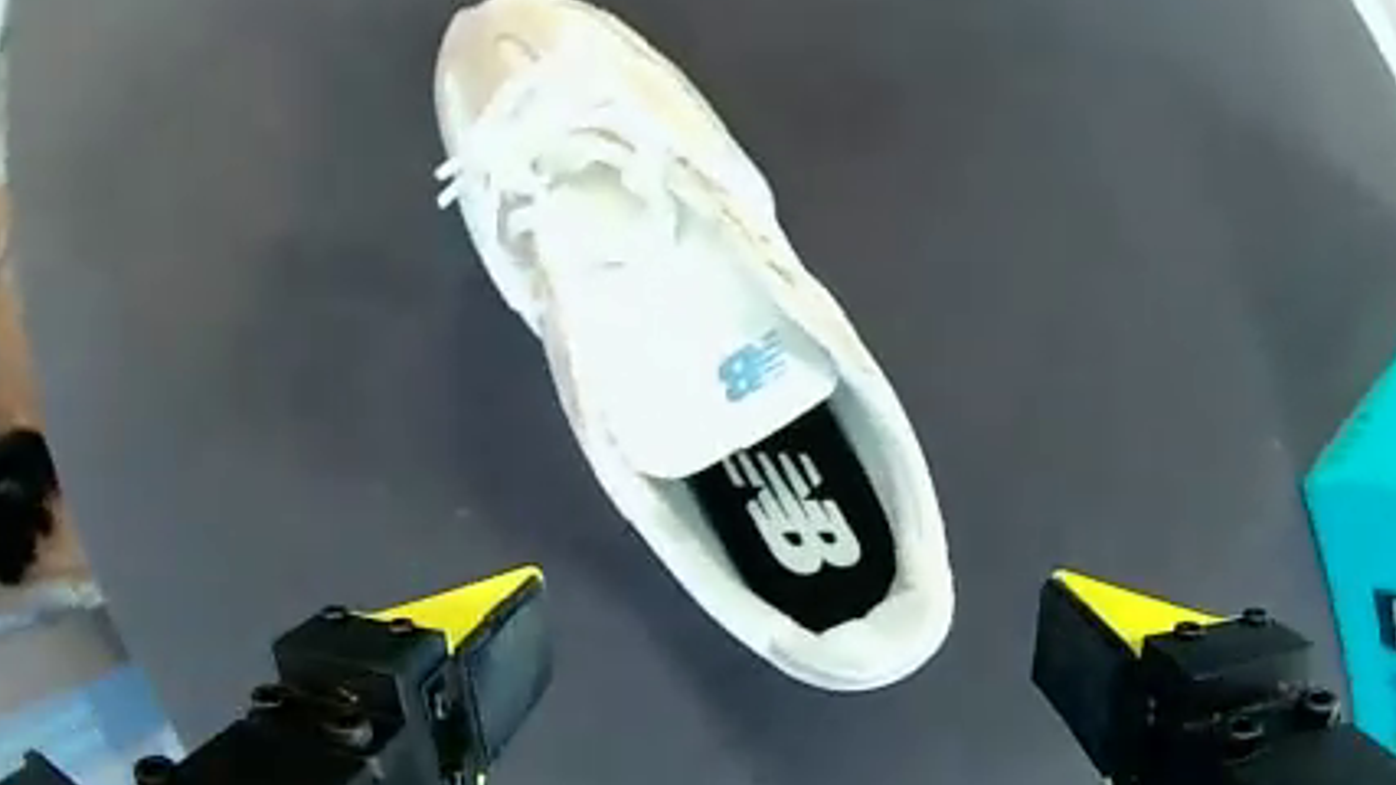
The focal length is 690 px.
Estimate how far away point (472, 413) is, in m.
0.27
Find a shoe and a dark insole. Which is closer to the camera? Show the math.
Shoe: at (733, 413), depth: about 18.4 cm
Dark insole: at (799, 518), depth: about 23.9 cm
Depths: 18.4 < 23.9
Closer to the camera: shoe
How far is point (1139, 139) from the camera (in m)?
0.33
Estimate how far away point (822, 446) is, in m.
0.24
